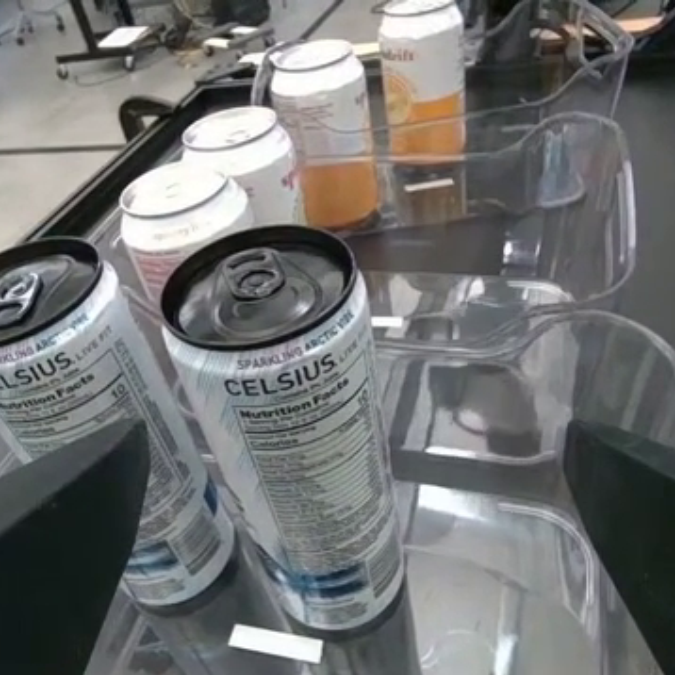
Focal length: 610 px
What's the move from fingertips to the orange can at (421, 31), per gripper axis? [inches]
Right 2.6 in, up 4.5 in, forward 14.5 in
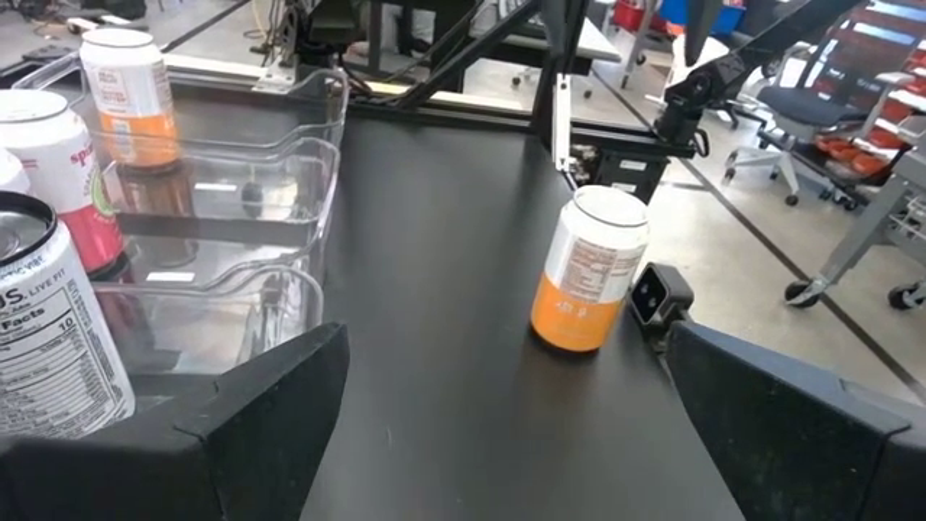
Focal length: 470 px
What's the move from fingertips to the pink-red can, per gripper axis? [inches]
Left 10.9 in, up 1.4 in, forward 8.1 in
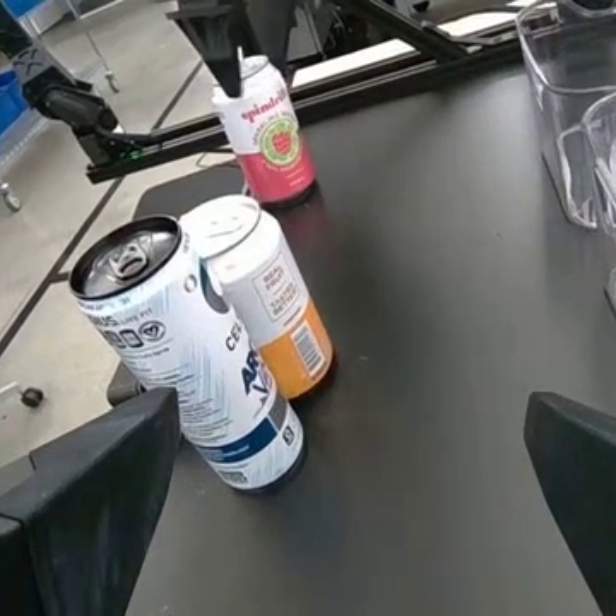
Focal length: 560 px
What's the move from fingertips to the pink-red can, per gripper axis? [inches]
Left 2.0 in, up 1.6 in, forward 17.0 in
